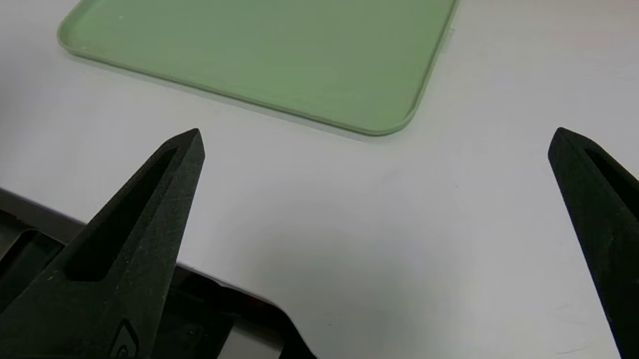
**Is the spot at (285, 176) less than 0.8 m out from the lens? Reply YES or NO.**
YES

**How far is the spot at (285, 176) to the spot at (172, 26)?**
0.220 m

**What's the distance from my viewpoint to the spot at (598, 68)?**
0.364 m

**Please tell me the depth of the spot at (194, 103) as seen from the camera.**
0.407 m

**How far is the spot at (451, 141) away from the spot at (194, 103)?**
0.225 m

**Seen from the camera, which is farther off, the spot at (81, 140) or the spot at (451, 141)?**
the spot at (81, 140)

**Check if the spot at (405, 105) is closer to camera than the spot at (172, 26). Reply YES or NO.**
YES

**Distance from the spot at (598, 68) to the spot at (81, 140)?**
0.448 m

